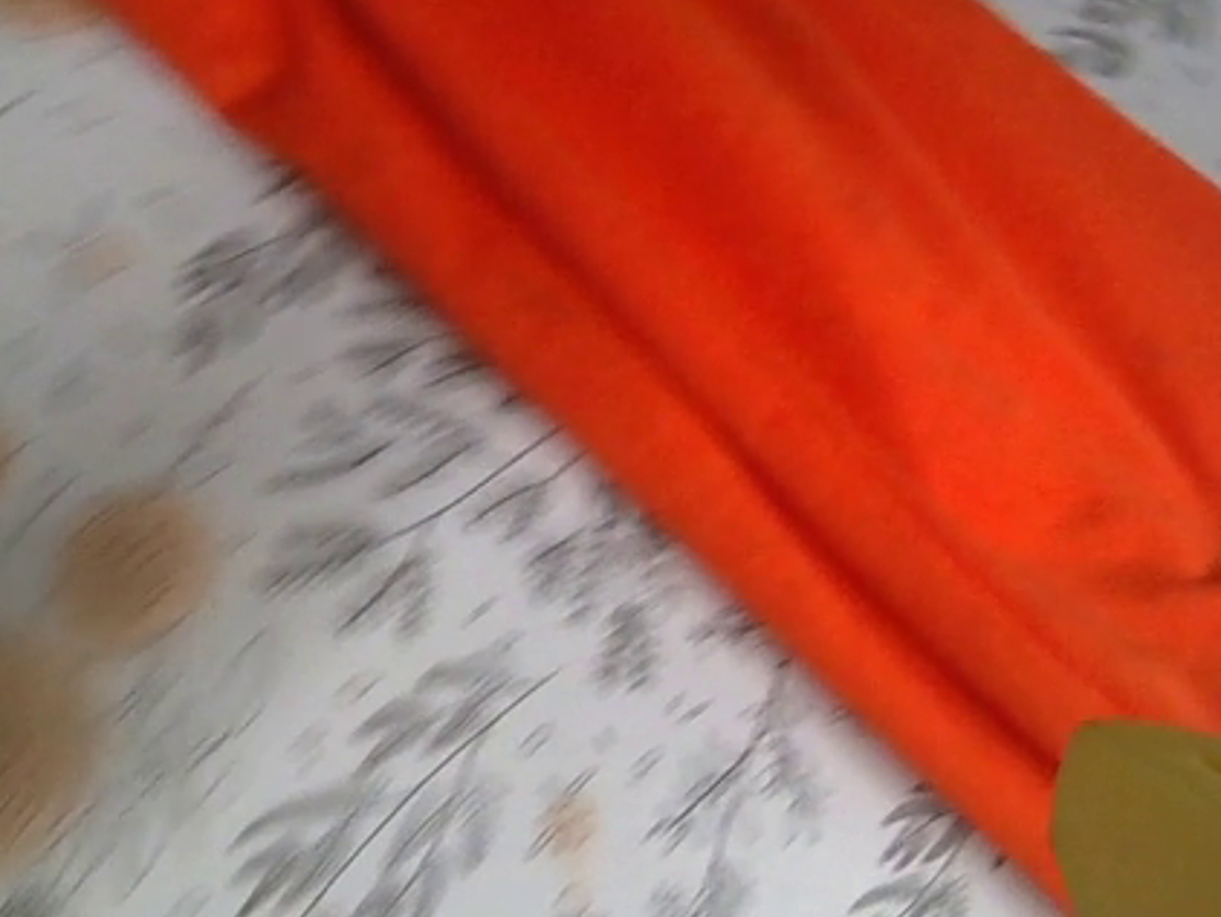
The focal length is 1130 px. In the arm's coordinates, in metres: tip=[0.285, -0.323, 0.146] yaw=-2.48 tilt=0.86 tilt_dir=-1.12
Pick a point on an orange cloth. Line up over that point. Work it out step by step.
Orange cloth: pixel (1008, 418)
Going straight down, the gripper lands at: (335, 803)
Error right in the image ≈ 0.147 m
Error up in the image ≈ 0.080 m
Image right, in the arm's axes = (cos(yaw), sin(yaw)) = (cos(-2.48), sin(-2.48)) = (-0.789, -0.614)
Image up, in the arm's axes = (-sin(yaw), cos(yaw)) = (0.614, -0.789)
Move = error right * image right + error up * image up = 0.147 * (-0.789, -0.614) + 0.080 * (0.614, -0.789) = (-0.067, -0.153) m
Goal = tip + move = (0.285, -0.323) + (-0.067, -0.153) = (0.218, -0.476) m
Length of the move = sqrt((-0.067)^2 + (-0.153)^2) = 0.167 m
Lined up before the move (within 0.02 m)? 0.167 >= 0.02, so no
